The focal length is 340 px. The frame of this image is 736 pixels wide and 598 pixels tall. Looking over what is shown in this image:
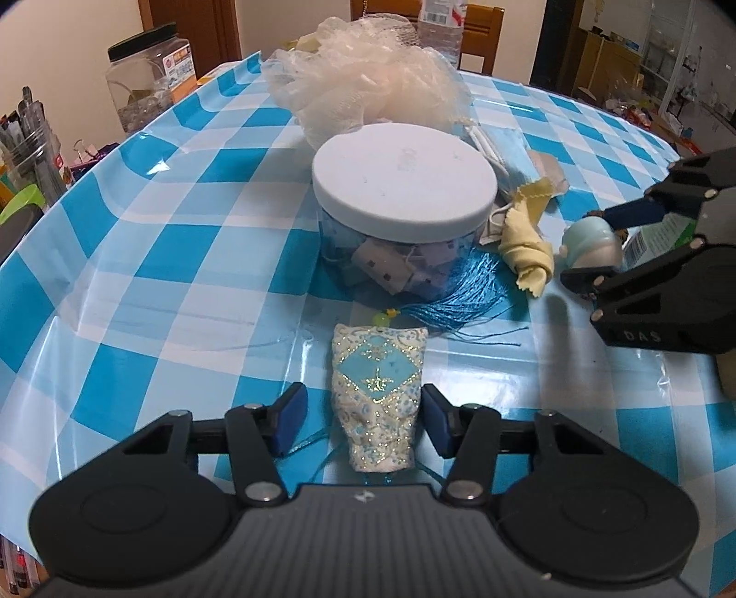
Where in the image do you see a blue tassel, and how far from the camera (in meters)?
[453, 295], 0.203 meters

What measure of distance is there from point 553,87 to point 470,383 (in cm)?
406.3

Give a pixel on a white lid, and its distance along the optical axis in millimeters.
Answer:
[403, 184], 156 millimeters

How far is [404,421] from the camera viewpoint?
0.462 ft

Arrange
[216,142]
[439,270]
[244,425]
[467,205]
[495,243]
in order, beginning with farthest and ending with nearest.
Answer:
[216,142], [495,243], [439,270], [467,205], [244,425]

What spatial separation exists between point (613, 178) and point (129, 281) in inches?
19.88

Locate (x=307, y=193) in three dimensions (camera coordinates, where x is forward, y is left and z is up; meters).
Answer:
(0.259, 0.045, 0.091)

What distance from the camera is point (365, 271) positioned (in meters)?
0.181

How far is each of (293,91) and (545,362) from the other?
239 mm

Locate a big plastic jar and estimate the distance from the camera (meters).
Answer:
[147,78], 0.274 meters

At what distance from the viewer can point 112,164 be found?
23.3 cm

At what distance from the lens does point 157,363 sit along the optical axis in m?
0.175

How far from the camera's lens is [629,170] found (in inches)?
13.18

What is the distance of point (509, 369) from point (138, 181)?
353 mm

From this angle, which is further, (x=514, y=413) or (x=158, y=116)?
(x=158, y=116)

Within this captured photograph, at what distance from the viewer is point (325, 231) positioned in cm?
18.0

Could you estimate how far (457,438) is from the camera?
0.095 meters

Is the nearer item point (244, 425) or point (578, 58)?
point (244, 425)

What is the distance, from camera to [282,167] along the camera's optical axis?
0.282 metres

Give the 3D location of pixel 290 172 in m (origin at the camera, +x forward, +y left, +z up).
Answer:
(0.277, 0.065, 0.119)
